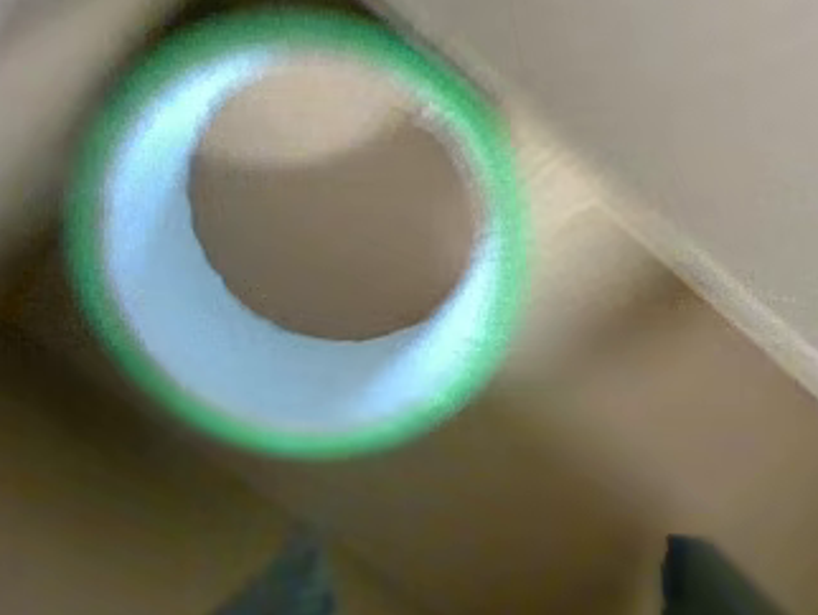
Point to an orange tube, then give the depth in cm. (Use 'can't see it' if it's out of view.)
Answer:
can't see it
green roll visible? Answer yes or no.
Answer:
Yes
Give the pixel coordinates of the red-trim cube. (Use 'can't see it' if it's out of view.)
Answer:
can't see it
